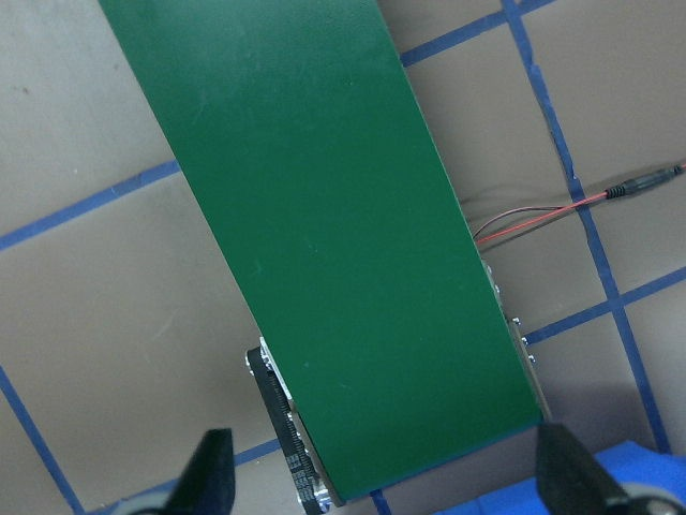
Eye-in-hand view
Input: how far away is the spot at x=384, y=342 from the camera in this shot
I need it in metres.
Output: about 0.326 m
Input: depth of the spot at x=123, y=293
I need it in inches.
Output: about 15.4 in
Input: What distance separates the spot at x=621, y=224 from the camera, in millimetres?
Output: about 386 mm
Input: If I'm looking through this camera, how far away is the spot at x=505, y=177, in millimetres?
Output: about 380 mm
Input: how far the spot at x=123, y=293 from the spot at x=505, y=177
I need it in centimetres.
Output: about 30.9 cm
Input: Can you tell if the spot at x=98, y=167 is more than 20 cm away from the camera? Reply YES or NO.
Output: YES
